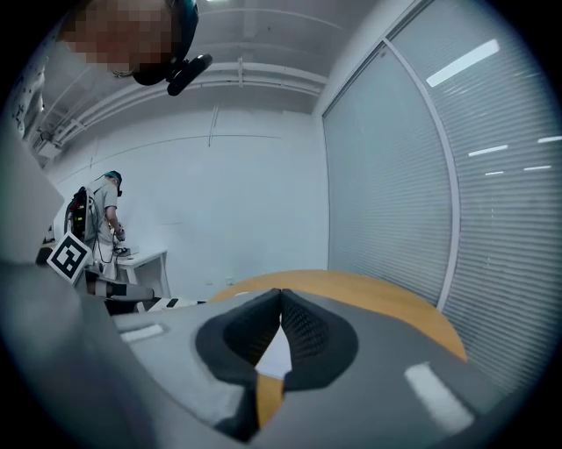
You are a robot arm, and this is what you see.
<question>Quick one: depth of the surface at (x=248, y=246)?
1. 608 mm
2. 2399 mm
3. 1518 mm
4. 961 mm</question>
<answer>3. 1518 mm</answer>
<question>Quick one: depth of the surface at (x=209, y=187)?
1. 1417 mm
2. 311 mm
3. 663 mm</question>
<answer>1. 1417 mm</answer>
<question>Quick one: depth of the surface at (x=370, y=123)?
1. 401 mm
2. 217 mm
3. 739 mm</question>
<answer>3. 739 mm</answer>
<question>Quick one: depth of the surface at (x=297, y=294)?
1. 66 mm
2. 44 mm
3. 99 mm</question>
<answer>3. 99 mm</answer>
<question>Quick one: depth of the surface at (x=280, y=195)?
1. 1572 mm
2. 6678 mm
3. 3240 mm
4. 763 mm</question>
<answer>1. 1572 mm</answer>
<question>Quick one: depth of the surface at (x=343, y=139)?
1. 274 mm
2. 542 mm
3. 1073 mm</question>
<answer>3. 1073 mm</answer>
